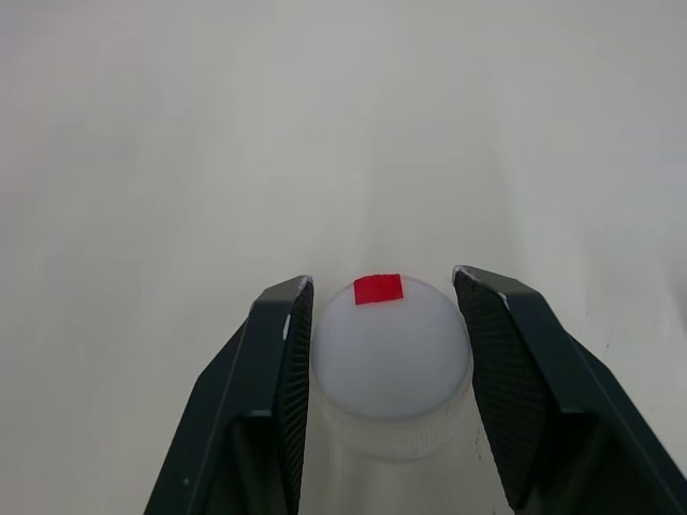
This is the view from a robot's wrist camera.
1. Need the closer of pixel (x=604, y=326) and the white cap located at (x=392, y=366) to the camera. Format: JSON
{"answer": "white cap located at (x=392, y=366)"}
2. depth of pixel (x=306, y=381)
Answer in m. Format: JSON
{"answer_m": 0.085}
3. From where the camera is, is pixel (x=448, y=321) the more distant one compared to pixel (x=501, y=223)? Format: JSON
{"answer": false}
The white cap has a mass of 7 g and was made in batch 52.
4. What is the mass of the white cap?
7 g
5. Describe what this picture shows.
Two dark gripper fingers are on either side of a round white cap with a small red mark on top, above a plain pale surface.
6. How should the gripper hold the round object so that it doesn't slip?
Grip it evenly by its sides
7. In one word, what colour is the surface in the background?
White
